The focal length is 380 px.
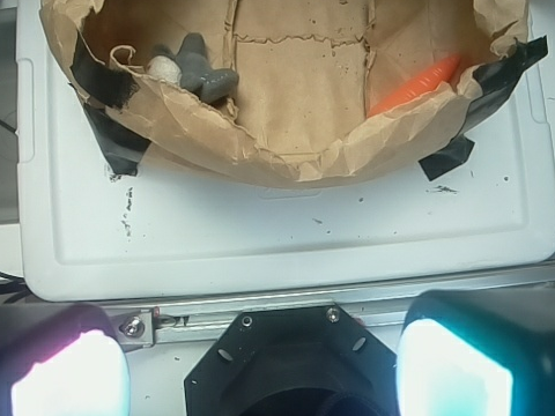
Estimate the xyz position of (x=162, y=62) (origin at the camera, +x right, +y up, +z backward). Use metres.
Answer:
(-0.076, 0.096, -0.242)

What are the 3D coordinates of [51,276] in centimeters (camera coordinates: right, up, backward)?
(-17.1, -5.3, -27.5)

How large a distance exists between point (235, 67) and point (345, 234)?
5.97 inches

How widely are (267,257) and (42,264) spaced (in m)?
0.17

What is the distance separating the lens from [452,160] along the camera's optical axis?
279 millimetres

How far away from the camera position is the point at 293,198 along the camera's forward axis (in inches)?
11.37

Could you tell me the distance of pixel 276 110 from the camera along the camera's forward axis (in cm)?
28.8

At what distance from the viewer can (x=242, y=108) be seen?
11.26 inches

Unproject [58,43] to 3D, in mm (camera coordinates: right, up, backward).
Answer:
(-98, 74, -158)

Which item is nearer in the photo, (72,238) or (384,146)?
(384,146)

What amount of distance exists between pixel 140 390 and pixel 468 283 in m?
0.26

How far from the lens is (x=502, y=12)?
7.64 inches

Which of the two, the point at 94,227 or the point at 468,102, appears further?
the point at 94,227

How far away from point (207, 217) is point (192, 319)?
0.08 metres

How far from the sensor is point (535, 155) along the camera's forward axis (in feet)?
0.99

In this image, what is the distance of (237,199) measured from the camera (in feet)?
0.94

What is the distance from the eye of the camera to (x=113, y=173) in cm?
27.9

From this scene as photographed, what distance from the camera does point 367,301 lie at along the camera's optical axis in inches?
11.42

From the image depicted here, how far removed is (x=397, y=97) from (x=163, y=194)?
0.597 feet

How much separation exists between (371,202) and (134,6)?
0.24 metres
